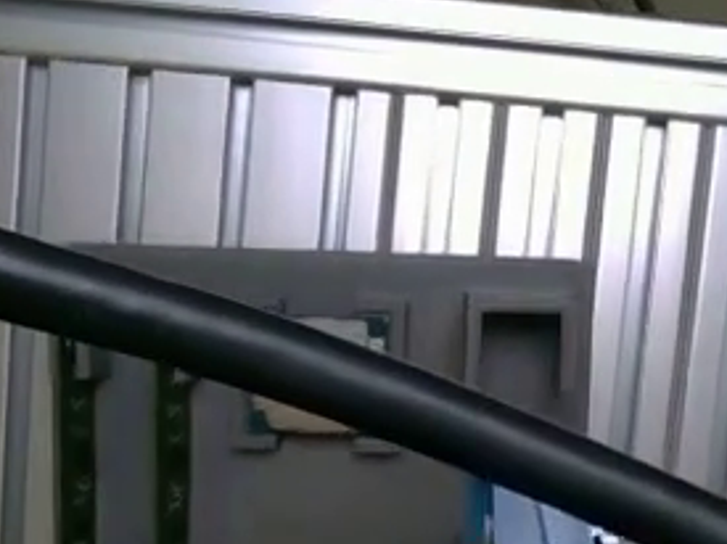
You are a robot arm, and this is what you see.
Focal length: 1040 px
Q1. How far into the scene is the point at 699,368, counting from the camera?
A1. The camera is 390 mm from the point at 699,368.

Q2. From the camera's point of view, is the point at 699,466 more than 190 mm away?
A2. yep

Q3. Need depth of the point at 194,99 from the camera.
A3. Maybe 411 mm.

